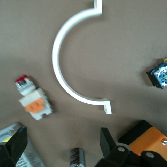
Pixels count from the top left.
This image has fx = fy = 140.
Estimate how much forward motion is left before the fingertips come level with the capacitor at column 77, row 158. Looks like 73 millimetres.
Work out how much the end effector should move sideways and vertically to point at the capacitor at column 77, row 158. 21 millimetres right and 77 millimetres down, roughly.
